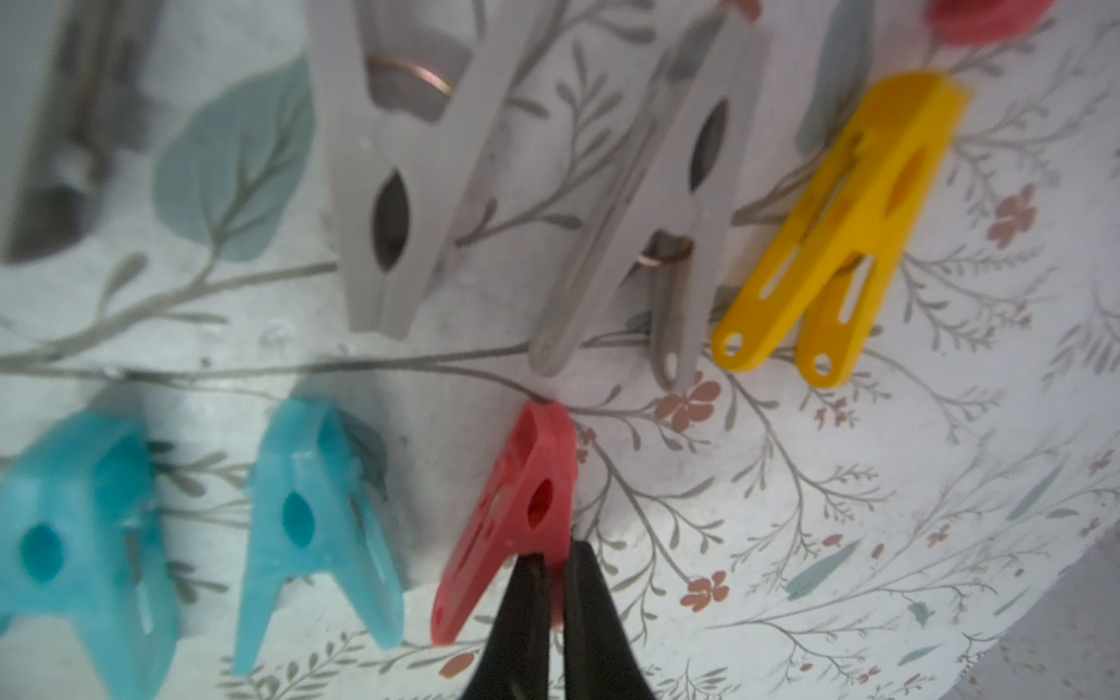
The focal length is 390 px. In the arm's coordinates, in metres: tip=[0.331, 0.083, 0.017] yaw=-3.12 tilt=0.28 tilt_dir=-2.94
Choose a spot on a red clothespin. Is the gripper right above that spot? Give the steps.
Red clothespin: pixel (527, 502)
Where the gripper would land: (551, 545)
Gap right in the picture ~ -0.008 m
Gap up in the picture ~ 0.028 m
Picture right, in the arm's axes = (cos(yaw), sin(yaw)) = (cos(-3.12), sin(-3.12)) = (-1.000, -0.022)
Picture up, in the arm's axes = (-sin(yaw), cos(yaw)) = (0.022, -1.000)
Move = gap right * picture right + gap up * picture up = -0.008 * (-1.000, -0.022) + 0.028 * (0.022, -1.000) = (0.009, -0.028) m
Target = tip + move = (0.331, 0.083) + (0.009, -0.028) = (0.340, 0.055) m
Length of the move = sqrt(0.009**2 + (-0.028)**2) = 0.029 m
Lined up (within 0.02 m)? 0.029 >= 0.02, so no
